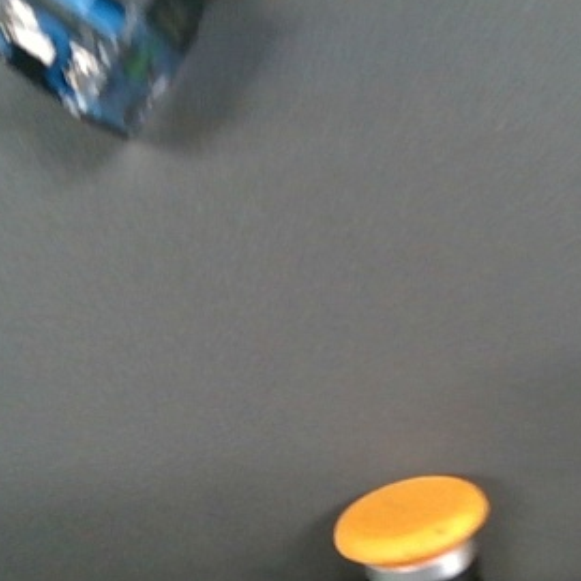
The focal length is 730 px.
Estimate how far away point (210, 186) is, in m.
0.183
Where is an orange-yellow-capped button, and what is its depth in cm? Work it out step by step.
Pixel: (405, 523)
Opposite edges: (336, 546), (484, 497)
Size in the image = sqrt((484 - 336)^2 + (546 - 497)^2) = 156 px
Actual size: about 4.0 cm
Distance from the camera = focal length * actual size / size in the image = 730 * 4.0 / 156 = 18.7 cm
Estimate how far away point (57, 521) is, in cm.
20.0
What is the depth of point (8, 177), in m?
0.182
